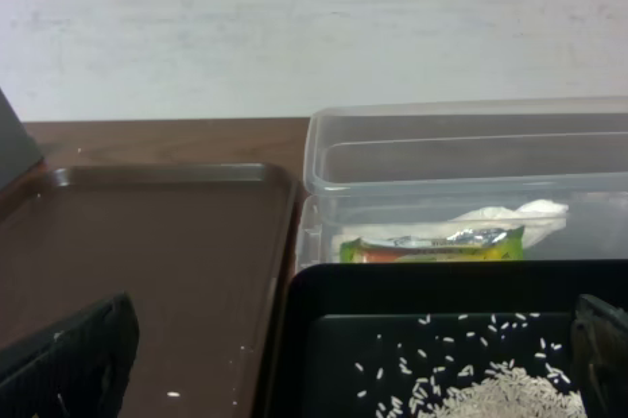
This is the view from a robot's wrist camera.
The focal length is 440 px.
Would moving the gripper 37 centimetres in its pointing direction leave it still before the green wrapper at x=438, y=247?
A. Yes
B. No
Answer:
B. No
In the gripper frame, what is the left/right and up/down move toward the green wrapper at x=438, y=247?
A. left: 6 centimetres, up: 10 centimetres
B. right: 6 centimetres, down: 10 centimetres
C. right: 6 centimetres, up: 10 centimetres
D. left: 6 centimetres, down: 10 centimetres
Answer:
B. right: 6 centimetres, down: 10 centimetres
